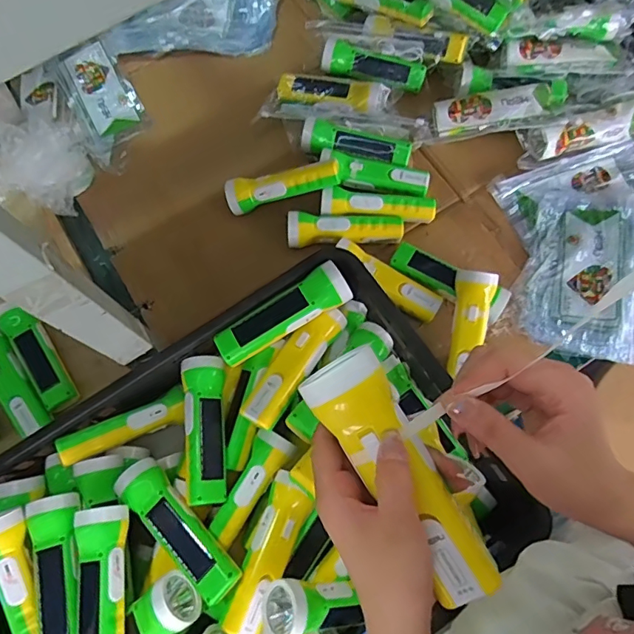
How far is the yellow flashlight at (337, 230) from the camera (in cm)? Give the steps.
Edge pixels: (287, 230), (404, 230)
True size: about 16.8 cm
Apparent size = 404 - 287 = 117 px
Focal length: about 490 px
Depth = focal length * true size / apparent size = 490 * 16.8 / 117 = 70.4 cm
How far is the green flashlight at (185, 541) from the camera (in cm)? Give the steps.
Edge pixels: (127, 468), (227, 594)
True size: about 17.3 cm
Apparent size = sqrt((227 - 127)^2 + (594 - 468)^2) = 161 px
Depth = focal length * true size / apparent size = 490 * 17.3 / 161 = 52.7 cm
